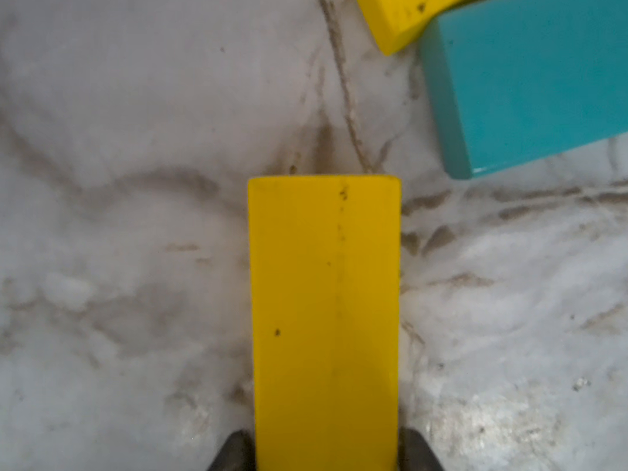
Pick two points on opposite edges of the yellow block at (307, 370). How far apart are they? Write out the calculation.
Actual size: about 2.9 cm
Edges: (254, 370), (397, 370)
Apparent size = 397 - 254 = 143 px
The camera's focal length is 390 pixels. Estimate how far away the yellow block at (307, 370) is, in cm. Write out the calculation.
Depth = focal length * actual size / apparent size = 390 * 2.9 / 143 = 7.9 cm
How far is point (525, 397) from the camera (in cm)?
9.9
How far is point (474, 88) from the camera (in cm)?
7.6
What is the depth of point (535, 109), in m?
0.076
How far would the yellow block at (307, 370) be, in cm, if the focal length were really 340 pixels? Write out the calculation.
Depth = focal length * actual size / apparent size = 340 * 2.9 / 143 = 6.9 cm
